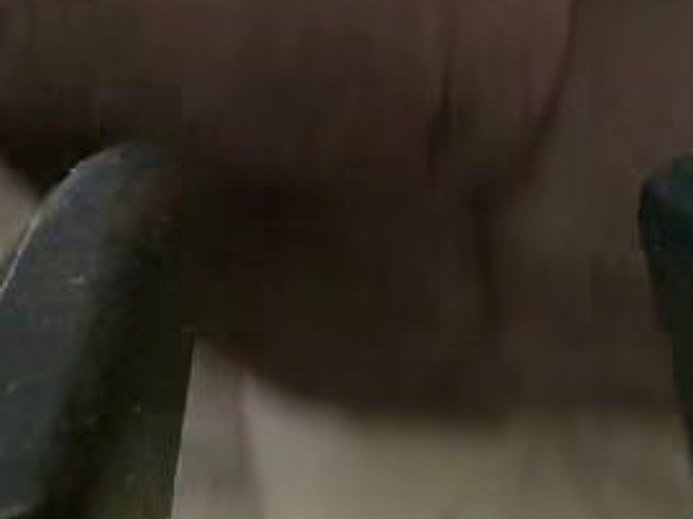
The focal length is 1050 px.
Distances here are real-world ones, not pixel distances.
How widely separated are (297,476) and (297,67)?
553 mm

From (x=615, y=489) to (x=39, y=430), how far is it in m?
0.79

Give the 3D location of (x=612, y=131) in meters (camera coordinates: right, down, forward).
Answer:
(0.108, -0.052, 0.420)

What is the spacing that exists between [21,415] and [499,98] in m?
0.33

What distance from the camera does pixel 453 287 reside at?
48.7 centimetres

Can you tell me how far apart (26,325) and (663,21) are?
0.40m

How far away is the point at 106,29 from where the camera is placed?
1.113ft

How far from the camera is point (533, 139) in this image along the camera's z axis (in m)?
0.41

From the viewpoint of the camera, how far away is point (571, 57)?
0.43 metres

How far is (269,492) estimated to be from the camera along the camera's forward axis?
0.84 metres

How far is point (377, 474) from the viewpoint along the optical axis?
0.84 meters

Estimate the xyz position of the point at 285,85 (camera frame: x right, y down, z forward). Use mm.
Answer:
(-21, -59, 346)

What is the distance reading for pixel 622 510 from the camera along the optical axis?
0.80 metres

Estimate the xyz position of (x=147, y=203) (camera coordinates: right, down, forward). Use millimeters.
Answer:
(-16, -5, 83)

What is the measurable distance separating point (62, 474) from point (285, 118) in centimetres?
30.0

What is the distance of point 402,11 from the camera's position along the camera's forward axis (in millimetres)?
345

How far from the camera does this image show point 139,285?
0.07 m

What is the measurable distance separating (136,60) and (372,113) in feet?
0.27
